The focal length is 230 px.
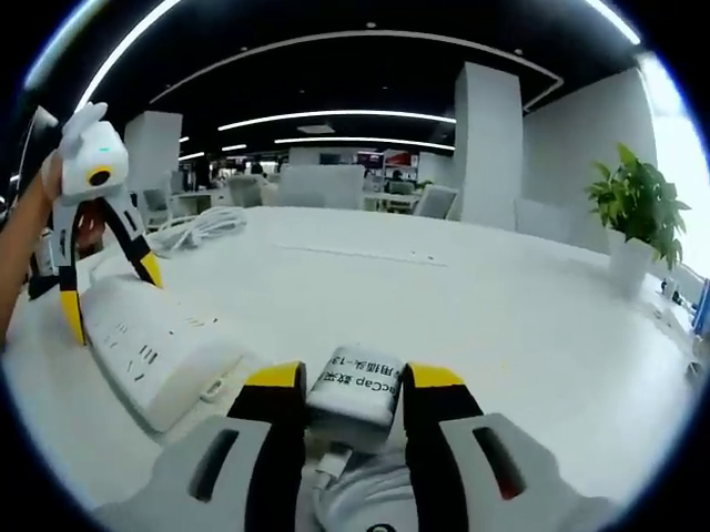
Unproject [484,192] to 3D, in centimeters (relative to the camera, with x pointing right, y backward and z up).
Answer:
(137.2, -211.5, 77.4)

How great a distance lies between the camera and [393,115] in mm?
3947

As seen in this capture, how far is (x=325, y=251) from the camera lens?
14.80 inches

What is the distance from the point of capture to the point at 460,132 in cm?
221.2

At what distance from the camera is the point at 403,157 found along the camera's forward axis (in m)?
4.623

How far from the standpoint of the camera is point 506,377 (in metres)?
0.124

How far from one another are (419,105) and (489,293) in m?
4.486

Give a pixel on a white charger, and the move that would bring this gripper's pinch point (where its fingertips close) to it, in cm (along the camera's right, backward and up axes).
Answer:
(356, 386), offset (-1.0, 4.4, 0.8)

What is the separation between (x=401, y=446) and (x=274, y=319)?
0.140 metres

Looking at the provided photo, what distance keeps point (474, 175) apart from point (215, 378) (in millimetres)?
2596

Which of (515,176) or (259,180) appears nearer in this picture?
(259,180)

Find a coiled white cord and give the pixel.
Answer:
(205, 229)

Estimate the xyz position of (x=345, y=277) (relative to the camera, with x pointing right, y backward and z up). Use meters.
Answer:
(-0.010, -0.278, -0.014)

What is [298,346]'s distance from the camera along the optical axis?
0.512ft

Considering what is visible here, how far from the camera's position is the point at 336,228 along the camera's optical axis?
552 mm

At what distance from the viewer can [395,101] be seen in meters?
3.446

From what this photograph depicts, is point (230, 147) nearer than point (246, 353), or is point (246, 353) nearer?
point (246, 353)

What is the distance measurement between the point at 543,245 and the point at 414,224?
1.549ft

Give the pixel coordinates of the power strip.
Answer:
[155, 344]

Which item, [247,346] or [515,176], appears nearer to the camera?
[247,346]
